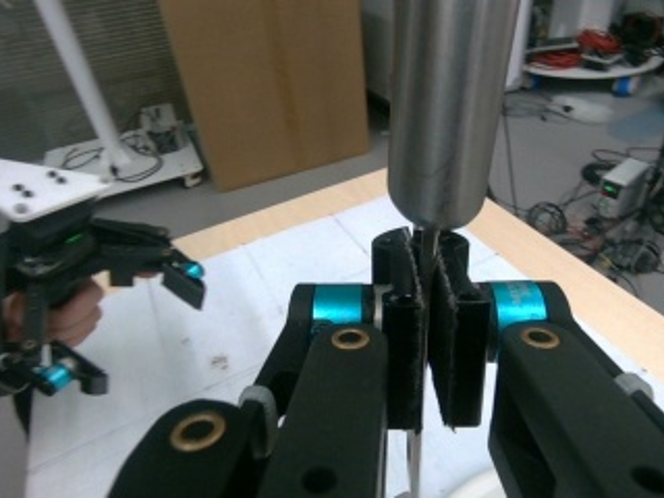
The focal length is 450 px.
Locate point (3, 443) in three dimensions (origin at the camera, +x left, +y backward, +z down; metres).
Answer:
(0.824, -1.204, 0.489)

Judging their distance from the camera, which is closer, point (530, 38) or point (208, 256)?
point (208, 256)

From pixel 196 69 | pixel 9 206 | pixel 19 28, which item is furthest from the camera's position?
pixel 19 28

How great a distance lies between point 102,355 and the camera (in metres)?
0.489

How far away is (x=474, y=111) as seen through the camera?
0.075 m

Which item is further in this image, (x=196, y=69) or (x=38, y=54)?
(x=38, y=54)

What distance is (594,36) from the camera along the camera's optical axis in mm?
2529

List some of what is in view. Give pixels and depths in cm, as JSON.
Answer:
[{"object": "thick handle", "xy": [443, 106], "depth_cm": 7.5}]

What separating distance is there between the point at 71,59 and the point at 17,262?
6.158 ft

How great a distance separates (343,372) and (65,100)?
2770 millimetres

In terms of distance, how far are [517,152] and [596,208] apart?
1.912 ft

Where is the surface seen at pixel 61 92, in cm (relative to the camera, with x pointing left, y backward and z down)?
(133.6, -234.1, -77.8)

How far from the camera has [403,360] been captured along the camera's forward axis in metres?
0.081

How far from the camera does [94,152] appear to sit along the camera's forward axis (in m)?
2.309

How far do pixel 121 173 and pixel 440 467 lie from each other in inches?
82.56

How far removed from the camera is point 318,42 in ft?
6.023

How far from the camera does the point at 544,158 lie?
204.4cm

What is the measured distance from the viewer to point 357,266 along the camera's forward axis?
0.548 meters
